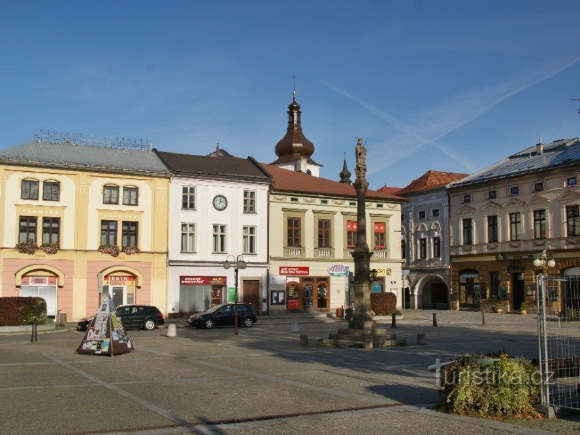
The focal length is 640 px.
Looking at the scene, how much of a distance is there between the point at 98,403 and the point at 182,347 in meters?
12.0

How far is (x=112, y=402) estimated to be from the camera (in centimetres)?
1232

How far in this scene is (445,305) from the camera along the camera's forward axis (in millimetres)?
57024

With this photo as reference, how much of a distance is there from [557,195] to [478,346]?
26.4 m

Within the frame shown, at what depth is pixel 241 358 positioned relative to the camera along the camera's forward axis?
791 inches

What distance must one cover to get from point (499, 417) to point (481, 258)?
143 ft

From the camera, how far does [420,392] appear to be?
13642 millimetres

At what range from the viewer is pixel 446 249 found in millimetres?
56055

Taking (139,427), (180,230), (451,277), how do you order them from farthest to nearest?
(451,277) > (180,230) > (139,427)

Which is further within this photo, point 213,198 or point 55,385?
point 213,198

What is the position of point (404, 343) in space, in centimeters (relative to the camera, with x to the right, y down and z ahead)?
(446, 490, 2481)

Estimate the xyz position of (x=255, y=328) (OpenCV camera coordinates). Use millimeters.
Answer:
(-1907, 6189, 35364)

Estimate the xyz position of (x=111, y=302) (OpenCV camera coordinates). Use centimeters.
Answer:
(-592, 280, 2106)

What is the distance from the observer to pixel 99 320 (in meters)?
21.3

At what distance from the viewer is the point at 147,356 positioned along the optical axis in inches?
820

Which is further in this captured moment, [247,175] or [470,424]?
[247,175]

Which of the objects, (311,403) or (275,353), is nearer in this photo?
(311,403)

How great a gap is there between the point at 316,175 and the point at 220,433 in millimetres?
62991

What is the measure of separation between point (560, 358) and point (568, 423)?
6.64 feet

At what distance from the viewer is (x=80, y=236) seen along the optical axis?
40606mm

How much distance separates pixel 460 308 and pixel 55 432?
1889 inches

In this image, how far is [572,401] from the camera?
37.5 ft

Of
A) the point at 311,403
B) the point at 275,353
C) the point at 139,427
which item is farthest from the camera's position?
the point at 275,353
